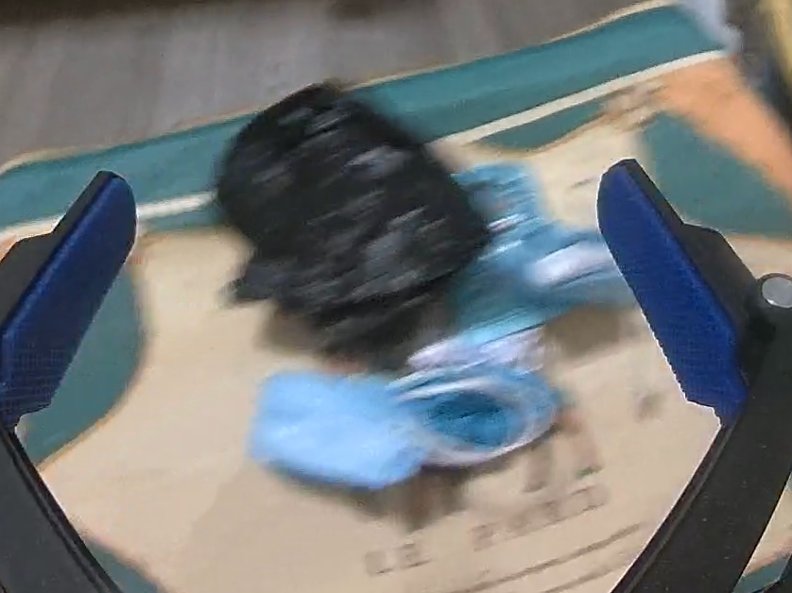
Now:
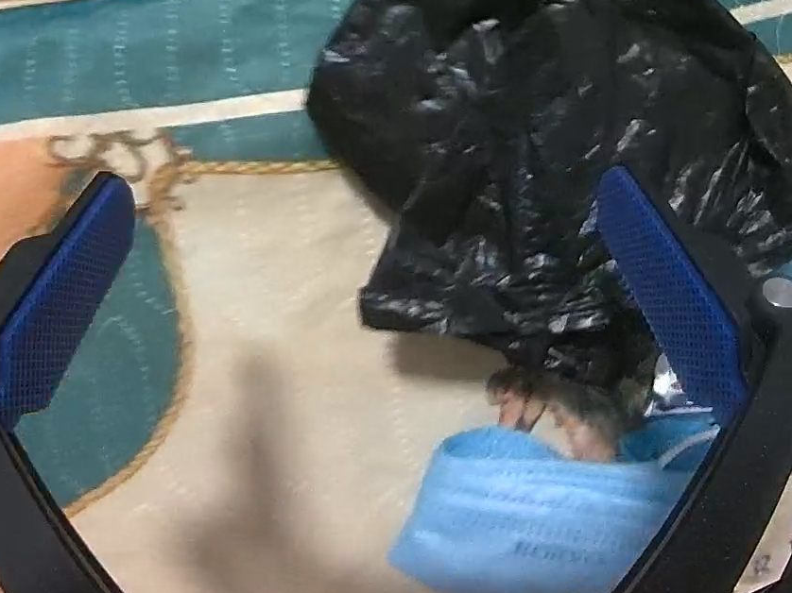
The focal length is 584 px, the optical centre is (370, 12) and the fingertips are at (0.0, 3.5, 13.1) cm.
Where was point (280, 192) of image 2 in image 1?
[204, 246]
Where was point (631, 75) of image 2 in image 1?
[363, 170]
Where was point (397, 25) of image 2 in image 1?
[246, 155]
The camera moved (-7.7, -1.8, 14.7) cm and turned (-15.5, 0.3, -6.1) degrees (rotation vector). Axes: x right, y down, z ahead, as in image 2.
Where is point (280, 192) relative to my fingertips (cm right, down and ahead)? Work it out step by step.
Same point in image 1: (204, 246)
Lens distortion: too large to triangulate
Depth by eye ≈ 17.4 cm
Right of the camera ≈ -2.8 cm
Down from the camera ≈ 5.6 cm
Offset = (right, down, depth) - fingertips = (-2.8, 5.6, 17.4) - (0.0, 3.5, 13.1) = (-2.8, 2.1, 4.3) cm
Would closing now pinch that exact spot? no
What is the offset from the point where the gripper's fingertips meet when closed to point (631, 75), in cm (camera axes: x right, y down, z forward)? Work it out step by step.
Same point in image 1: (363, 170)
Lens distortion: large, but it has little effect on this depth
Corrected for the turn = (363, 170) rotated by (15.5, -0.3, 6.1) degrees = (352, 7)
Parallax in x = 352 - 631 = -279 px
Pixels from centre = 352 - 370 = -18 px
Depth = (focal length × move right - pixels from centre × move ahead) / parallax = (584 × (-7.7) - (-18) × 14.7) / (-279) = (-4496.8 - (-264.6)) / (-279) = -4232.2 / (-279) = 15.2 cm
Right of the camera ≈ 7.4 cm
Down from the camera ≈ 1.8 cm
Offset = (right, down, depth) - fingertips = (7.4, 1.8, 15.2) - (0.0, 3.5, 13.1) = (7.4, -1.7, 2.1) cm
Would closing now pinch that exact spot? no
